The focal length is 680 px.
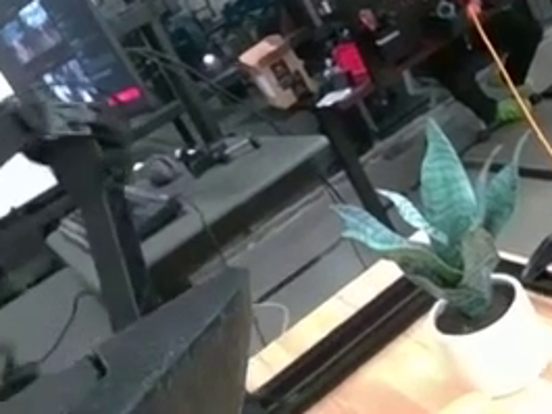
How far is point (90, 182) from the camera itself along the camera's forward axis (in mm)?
719

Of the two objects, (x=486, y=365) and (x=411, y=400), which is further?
(x=411, y=400)

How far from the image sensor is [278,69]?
3.00 m

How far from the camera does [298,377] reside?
0.82 meters

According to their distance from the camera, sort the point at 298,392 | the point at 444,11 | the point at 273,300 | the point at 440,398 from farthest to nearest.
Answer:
the point at 273,300 → the point at 444,11 → the point at 298,392 → the point at 440,398

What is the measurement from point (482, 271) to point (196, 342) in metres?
0.55

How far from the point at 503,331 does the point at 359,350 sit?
0.793 ft

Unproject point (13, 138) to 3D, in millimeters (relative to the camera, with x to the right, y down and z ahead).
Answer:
(-236, -63, 643)

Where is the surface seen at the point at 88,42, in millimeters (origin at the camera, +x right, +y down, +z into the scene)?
(-302, -270, 1133)

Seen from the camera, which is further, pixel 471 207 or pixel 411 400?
pixel 411 400

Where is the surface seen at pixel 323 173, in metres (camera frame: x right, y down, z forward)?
(0.089, -0.060, 1.206)

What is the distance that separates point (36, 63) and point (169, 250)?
1.578 ft

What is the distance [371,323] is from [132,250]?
30.9 cm

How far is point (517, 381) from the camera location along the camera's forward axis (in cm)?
61.7

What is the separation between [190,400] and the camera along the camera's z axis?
0.08 m

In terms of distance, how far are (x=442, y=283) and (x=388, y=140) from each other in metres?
3.11

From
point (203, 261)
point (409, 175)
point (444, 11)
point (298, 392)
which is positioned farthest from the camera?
point (409, 175)

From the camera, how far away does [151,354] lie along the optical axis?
0.08 m

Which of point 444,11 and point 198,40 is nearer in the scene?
point 444,11

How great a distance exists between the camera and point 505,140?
11.199 feet

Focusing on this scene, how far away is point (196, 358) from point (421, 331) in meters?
0.75

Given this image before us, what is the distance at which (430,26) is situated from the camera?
258.9 centimetres

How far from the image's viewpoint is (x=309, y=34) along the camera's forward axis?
3.03 meters
